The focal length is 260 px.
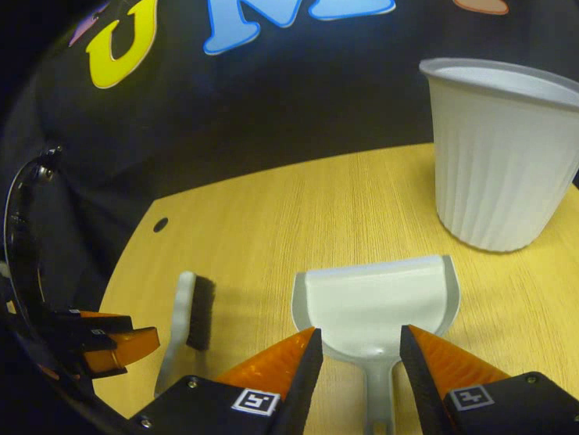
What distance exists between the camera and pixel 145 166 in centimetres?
61.9

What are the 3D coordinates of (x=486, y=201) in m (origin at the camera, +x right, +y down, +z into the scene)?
(0.193, -0.024, 0.202)

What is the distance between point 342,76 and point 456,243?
0.377 meters

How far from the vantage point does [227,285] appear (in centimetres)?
35.1

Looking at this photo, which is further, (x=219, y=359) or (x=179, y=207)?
(x=179, y=207)

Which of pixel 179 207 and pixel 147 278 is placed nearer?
pixel 147 278

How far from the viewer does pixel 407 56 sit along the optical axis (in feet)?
1.129

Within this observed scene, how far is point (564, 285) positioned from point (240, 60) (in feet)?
2.161

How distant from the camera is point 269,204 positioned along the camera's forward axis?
0.467 metres

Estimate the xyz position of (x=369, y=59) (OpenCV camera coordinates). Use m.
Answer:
(0.120, -0.328, 0.365)

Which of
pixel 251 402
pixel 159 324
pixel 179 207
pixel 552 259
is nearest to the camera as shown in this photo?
pixel 251 402

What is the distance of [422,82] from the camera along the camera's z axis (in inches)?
14.69

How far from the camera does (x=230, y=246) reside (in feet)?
1.348

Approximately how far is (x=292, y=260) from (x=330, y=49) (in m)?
0.411

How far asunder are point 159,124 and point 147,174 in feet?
0.593

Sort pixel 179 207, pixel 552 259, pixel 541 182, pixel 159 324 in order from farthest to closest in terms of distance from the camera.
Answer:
pixel 179 207 → pixel 159 324 → pixel 552 259 → pixel 541 182

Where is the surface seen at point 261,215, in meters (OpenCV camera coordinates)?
(-0.049, -0.005, 0.449)

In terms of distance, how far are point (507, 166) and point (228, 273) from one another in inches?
14.74

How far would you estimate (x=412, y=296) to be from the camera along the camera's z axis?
24.5 cm

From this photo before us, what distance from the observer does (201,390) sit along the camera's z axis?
2.82 inches

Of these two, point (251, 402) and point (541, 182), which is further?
point (541, 182)

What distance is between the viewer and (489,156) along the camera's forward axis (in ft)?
0.549

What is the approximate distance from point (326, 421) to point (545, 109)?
36.5cm
